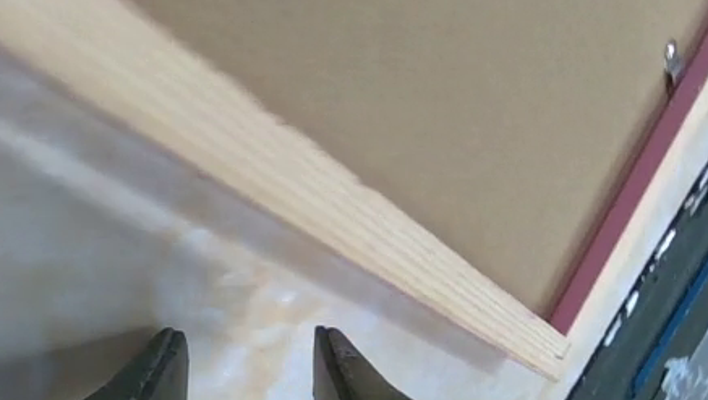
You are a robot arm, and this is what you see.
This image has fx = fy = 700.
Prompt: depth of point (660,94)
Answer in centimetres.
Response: 26.3 centimetres

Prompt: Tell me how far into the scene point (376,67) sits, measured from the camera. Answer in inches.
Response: 6.1 inches

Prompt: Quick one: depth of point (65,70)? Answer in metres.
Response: 0.091 metres

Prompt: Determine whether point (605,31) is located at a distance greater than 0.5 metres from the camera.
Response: No

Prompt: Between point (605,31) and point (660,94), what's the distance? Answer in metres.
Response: 0.055 metres

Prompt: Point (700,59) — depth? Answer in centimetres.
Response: 27.0 centimetres

